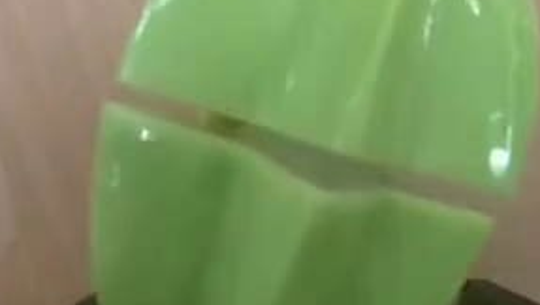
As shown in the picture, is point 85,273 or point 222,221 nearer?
point 222,221

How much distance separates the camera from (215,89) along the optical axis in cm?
7.7

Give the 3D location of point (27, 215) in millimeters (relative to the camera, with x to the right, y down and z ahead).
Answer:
(-41, 11, 101)

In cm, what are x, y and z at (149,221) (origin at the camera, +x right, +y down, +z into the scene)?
(-1.5, 0.9, 7.7)

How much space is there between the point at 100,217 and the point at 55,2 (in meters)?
0.039

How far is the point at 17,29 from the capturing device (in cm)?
9.9

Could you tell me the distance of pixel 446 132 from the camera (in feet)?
0.261

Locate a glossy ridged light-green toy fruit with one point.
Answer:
(285, 170)

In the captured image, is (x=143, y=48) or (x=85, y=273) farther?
(x=85, y=273)

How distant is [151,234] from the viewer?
0.255 feet

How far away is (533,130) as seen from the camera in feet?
0.342

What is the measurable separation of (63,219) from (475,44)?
0.069 m

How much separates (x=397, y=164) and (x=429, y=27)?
0.017 meters

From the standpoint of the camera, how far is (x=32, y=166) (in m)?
0.100

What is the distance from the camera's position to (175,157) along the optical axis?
0.248 feet

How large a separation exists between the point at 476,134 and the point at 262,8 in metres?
0.032

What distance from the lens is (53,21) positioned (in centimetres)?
9.9

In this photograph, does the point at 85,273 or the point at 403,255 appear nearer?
the point at 403,255
